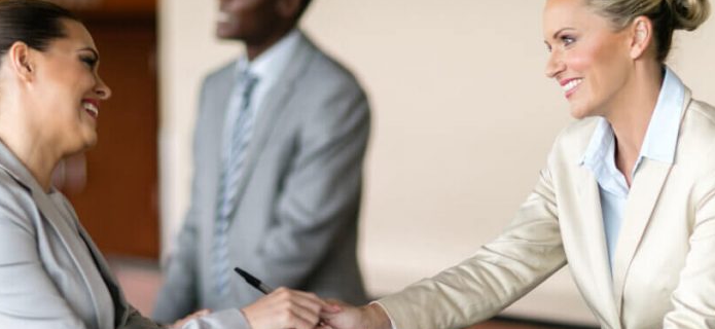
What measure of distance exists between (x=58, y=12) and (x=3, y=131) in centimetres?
23

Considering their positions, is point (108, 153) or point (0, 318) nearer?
point (0, 318)

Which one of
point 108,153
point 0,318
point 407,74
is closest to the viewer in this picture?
point 0,318

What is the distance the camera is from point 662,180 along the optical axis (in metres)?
2.12

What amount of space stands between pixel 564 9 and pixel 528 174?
3087 millimetres

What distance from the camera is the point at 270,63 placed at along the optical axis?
394 cm

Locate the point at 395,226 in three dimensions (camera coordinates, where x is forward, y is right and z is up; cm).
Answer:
(596, 18, -30)

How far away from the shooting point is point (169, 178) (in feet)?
24.3

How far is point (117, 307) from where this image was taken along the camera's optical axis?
7.21 ft

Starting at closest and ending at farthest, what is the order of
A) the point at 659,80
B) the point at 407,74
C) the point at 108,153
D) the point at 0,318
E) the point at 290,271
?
the point at 0,318 → the point at 659,80 → the point at 290,271 → the point at 407,74 → the point at 108,153

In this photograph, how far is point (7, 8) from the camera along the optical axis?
213cm

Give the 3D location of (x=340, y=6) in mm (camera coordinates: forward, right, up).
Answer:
(6095, -87, 784)

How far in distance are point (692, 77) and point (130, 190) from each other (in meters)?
5.55

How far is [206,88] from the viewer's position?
415cm

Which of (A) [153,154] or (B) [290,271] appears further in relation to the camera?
(A) [153,154]

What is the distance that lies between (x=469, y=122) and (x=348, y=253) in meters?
1.85

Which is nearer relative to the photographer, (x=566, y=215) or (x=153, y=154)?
(x=566, y=215)

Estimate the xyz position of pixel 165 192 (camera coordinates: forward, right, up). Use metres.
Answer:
(7.37, -1.16, -0.17)

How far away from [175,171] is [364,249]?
169 centimetres

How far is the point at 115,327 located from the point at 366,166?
12.8 feet

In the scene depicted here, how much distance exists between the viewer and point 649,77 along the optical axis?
7.23 ft

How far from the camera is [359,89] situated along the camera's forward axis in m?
3.76

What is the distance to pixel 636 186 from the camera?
2.16 meters
